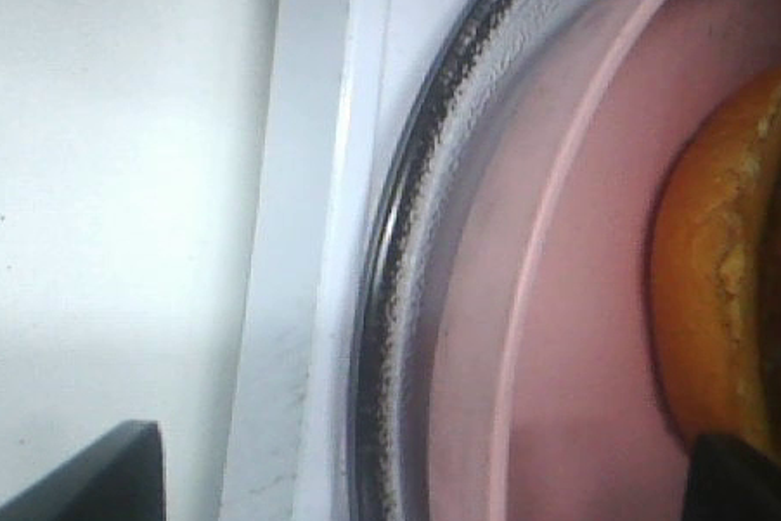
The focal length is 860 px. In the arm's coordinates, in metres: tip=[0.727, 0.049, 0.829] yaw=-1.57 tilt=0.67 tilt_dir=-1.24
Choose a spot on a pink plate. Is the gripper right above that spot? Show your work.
Pink plate: pixel (556, 456)
Spot straight below the gripper: (274, 402)
Offset right in the picture ≈ 0.060 m
Offset up in the picture ≈ -0.020 m
Picture right, in the arm's axes = (cos(yaw), sin(yaw)) = (cos(-1.57), sin(-1.57)) = (0.001, -1.000)
Picture up, in the arm's axes = (-sin(yaw), cos(yaw)) = (1.000, 0.001)
Move = offset right × picture right + offset up × picture up = 0.060 × (0.001, -1.000) + (-0.020) × (1.000, 0.001) = (-0.020, -0.060) m
Goal = tip + move = (0.727, 0.049) + (-0.020, -0.060) = (0.707, -0.011) m
Distance to move = √((-0.020)² + (-0.060)²) = 0.063 m
Lined up (within 0.02 m)? 0.063 ≥ 0.02, so no
